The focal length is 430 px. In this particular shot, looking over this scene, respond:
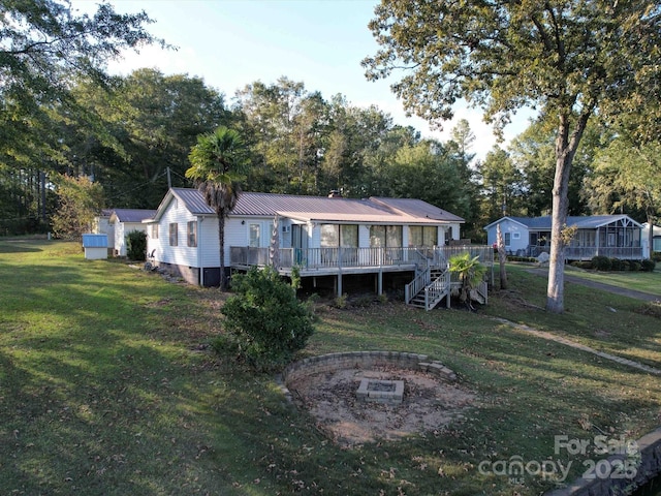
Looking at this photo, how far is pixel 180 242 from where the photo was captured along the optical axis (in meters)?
19.1

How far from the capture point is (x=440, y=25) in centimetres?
1523

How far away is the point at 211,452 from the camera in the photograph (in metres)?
5.46

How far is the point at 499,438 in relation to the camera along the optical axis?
6.26m

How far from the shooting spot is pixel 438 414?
23.0 feet

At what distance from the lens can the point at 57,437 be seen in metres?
5.58

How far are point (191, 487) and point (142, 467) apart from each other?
752mm

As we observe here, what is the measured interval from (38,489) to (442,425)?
5260mm

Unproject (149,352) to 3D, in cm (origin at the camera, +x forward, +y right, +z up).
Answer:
(880, -373, -216)

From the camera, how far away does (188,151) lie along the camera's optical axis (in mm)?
42594

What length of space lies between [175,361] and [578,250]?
33431 mm

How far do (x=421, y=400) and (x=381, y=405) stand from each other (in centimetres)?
79

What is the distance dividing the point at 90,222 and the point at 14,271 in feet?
44.1

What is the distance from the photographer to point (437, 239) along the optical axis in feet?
76.7

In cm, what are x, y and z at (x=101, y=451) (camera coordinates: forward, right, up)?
(536, -287, -254)

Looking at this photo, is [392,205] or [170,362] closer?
[170,362]

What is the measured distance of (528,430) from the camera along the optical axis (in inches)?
259

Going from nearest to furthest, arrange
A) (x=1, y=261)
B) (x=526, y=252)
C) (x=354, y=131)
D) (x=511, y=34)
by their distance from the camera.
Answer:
(x=511, y=34), (x=1, y=261), (x=526, y=252), (x=354, y=131)

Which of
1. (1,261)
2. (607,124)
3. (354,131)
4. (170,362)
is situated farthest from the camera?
(354,131)

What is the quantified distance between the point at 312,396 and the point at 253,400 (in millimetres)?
1335

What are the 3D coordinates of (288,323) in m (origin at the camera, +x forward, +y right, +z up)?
(7.72, -0.76, -1.37)

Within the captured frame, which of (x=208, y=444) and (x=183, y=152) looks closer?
(x=208, y=444)

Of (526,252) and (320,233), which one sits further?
(526,252)
